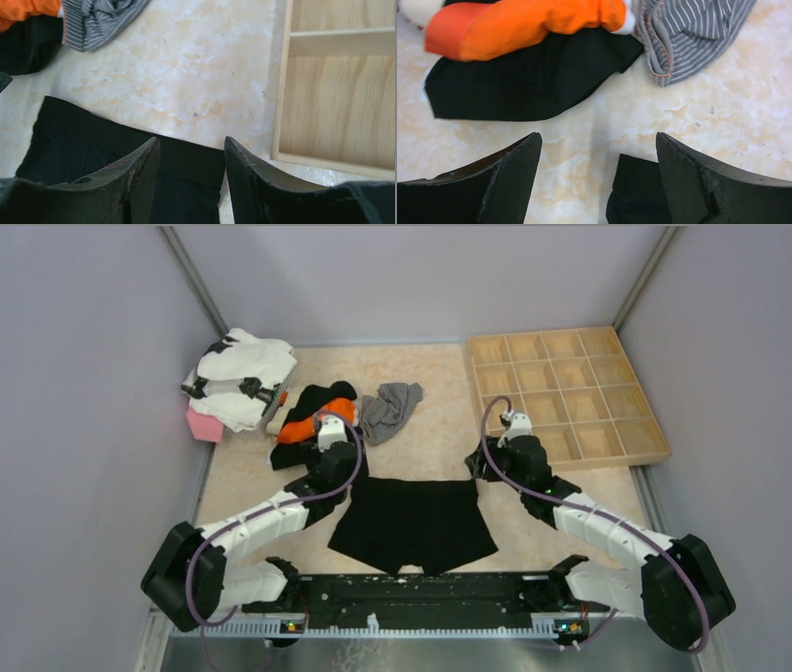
<question>What's the along-axis gap between the gripper tips and the flat waistband near (191, 163) in cm?</question>
<answer>3.0</answer>
<question>Give me the side offset to the flat waistband near (191, 163), measured from the fingertips. (Unit: cm)</question>
<answer>left by 0.4</answer>
